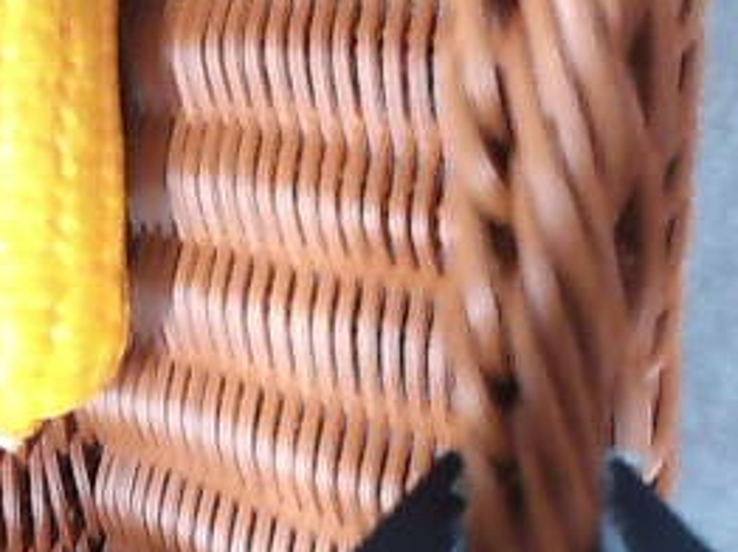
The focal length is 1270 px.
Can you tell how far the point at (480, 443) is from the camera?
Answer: Roughly 11.5 cm.
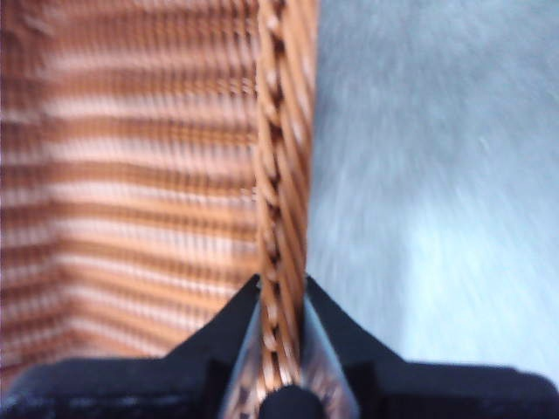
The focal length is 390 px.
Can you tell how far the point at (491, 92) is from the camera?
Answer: Roughly 14.7 cm.
